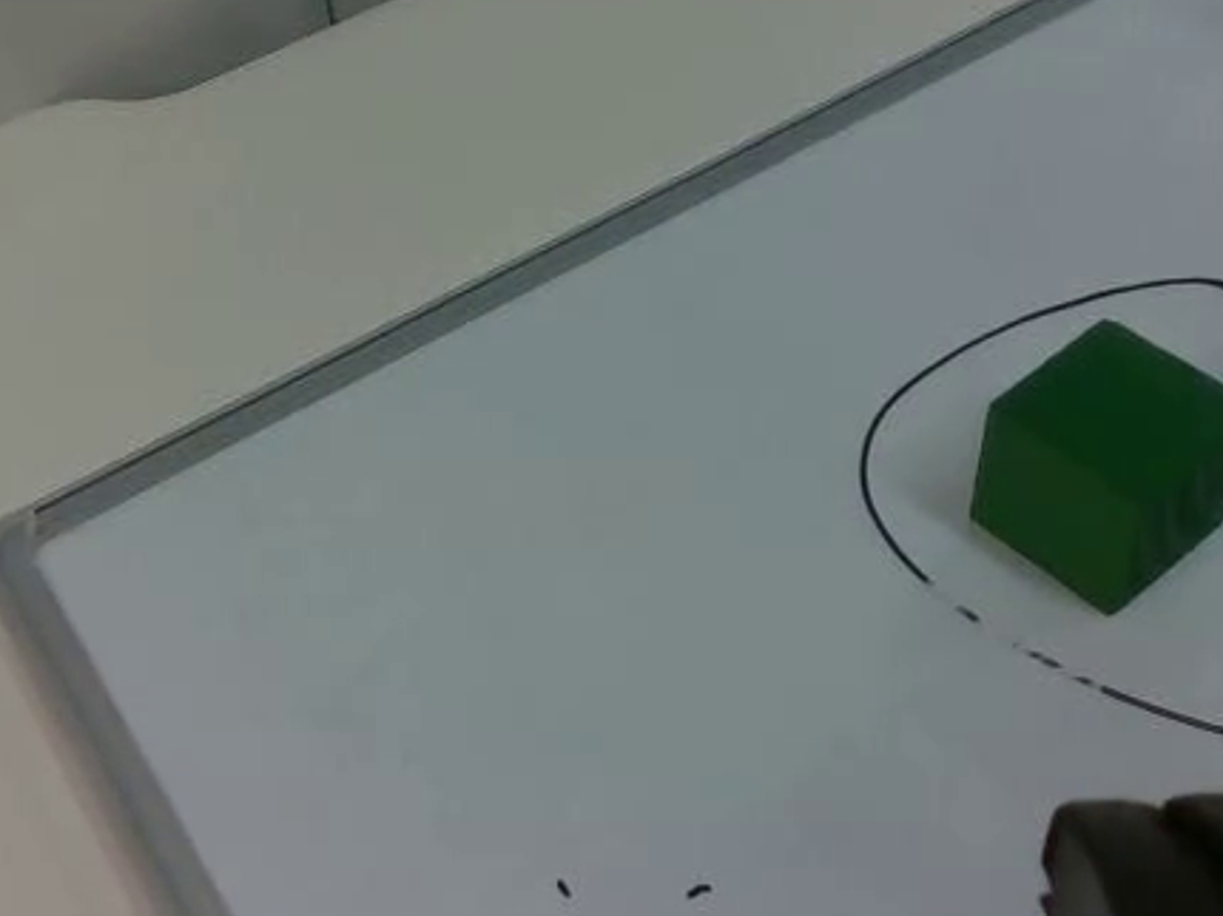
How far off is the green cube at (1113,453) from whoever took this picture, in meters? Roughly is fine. Maybe 0.45 m.
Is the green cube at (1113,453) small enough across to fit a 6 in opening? yes
